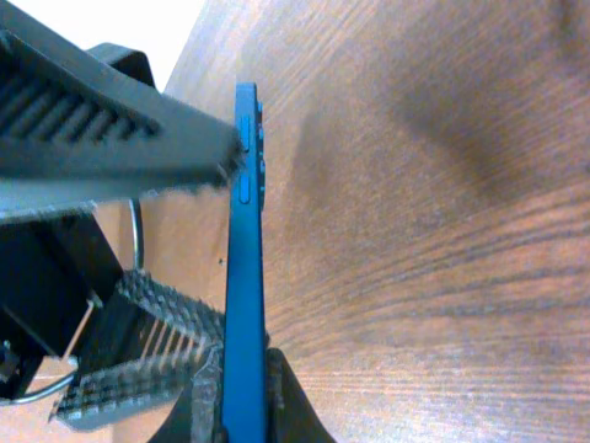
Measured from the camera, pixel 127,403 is 13.8 centimeters away.
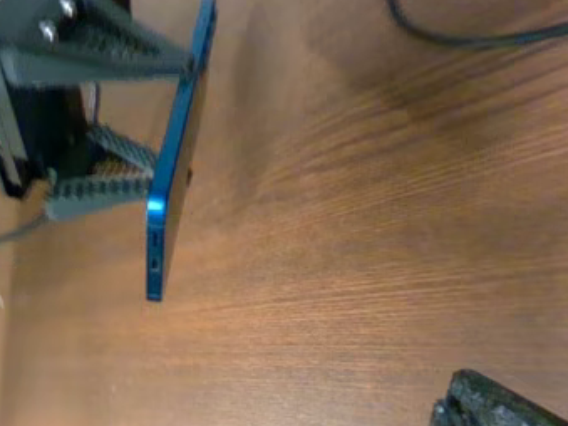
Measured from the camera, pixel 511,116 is 23.9 centimeters away.
